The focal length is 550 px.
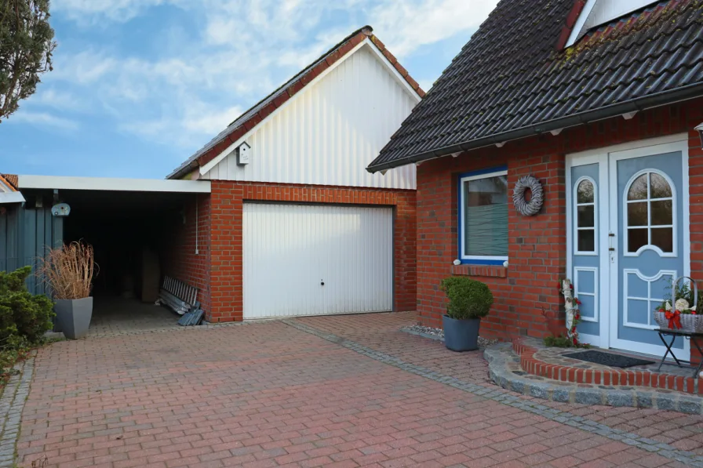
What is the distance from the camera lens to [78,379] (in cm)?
627

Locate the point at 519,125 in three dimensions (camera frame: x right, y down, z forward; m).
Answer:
(2.05, -1.33, 6.70)

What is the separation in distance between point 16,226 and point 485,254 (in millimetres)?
7958

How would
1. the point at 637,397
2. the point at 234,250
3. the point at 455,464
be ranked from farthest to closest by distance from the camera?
the point at 234,250
the point at 637,397
the point at 455,464

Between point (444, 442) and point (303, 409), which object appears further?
point (303, 409)

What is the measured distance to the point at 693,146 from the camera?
5.39m

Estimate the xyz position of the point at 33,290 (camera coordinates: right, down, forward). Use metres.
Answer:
(-5.42, 0.96, 9.39)

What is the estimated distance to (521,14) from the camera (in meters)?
9.73

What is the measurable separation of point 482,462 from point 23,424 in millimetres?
3785

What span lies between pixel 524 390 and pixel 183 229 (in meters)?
9.71

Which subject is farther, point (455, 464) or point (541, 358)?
point (541, 358)

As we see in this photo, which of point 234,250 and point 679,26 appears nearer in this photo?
point 679,26

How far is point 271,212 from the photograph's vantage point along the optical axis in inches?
445

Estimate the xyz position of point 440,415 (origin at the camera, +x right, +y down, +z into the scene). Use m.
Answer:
(0.78, 1.58, 4.81)

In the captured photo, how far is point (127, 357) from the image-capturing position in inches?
296

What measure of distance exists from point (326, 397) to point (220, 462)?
5.74ft

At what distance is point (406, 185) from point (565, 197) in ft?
19.2

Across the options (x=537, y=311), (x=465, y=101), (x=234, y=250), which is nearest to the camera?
(x=537, y=311)

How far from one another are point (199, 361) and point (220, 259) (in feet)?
11.9

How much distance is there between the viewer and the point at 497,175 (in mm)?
8070

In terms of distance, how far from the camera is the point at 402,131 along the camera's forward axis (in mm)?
9836

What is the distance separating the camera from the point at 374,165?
9.66 metres

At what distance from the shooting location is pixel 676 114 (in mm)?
5551
